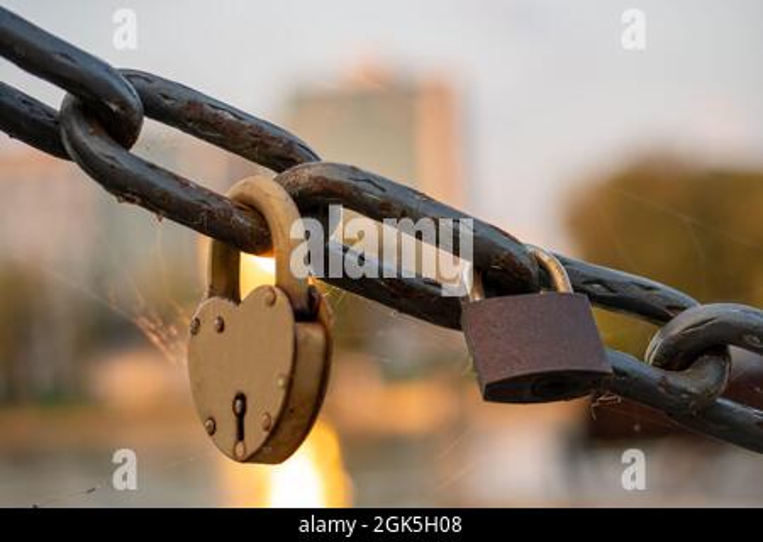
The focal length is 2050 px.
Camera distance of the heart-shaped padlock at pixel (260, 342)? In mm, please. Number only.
674

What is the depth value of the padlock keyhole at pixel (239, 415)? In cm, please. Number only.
68.0

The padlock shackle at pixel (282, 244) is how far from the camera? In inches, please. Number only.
27.0

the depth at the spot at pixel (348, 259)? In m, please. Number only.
0.706

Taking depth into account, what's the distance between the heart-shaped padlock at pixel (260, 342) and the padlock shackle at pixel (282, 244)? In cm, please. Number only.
3.5

